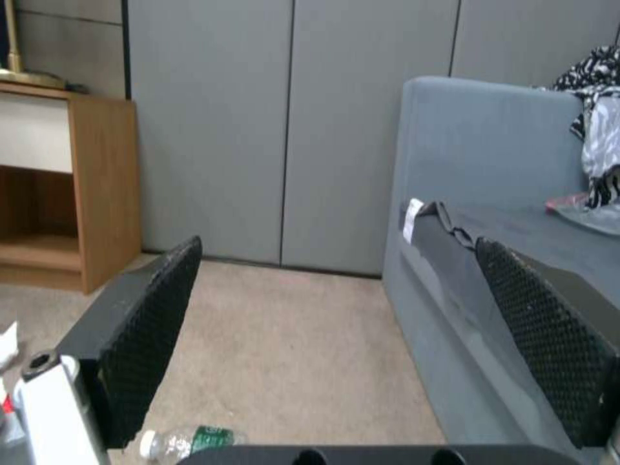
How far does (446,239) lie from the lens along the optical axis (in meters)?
0.62

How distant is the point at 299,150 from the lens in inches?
45.37

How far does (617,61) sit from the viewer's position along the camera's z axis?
0.95 m

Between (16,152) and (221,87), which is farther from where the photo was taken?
(221,87)

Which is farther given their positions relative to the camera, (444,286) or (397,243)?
(397,243)

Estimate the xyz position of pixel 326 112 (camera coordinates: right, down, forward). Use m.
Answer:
(0.062, -0.323, 1.118)

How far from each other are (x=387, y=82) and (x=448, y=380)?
2.576ft

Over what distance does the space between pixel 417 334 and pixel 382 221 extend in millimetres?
515

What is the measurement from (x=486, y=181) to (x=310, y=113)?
0.60m

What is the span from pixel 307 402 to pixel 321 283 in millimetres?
504

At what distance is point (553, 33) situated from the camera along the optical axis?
1.04 meters

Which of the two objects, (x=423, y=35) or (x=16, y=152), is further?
(x=423, y=35)

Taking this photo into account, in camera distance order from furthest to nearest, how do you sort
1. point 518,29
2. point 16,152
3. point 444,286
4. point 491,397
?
point 518,29
point 16,152
point 444,286
point 491,397

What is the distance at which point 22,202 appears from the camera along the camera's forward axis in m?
1.05

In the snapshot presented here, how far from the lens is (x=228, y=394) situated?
66.1 centimetres

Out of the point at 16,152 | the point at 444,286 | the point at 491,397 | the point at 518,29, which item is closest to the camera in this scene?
the point at 491,397

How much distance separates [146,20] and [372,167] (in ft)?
2.83

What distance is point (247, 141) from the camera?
1.14 metres

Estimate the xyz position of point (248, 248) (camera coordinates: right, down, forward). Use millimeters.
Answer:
(-240, 45, 1255)

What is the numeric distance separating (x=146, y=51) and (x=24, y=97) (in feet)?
1.25

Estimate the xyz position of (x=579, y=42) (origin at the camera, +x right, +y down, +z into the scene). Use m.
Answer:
(0.917, -0.484, 1.043)

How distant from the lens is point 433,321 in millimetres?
658

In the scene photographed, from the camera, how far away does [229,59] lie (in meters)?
1.07
